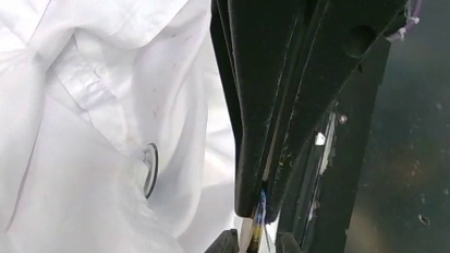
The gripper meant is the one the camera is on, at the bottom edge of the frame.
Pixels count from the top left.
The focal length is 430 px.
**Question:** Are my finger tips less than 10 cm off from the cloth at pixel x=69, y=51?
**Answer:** no

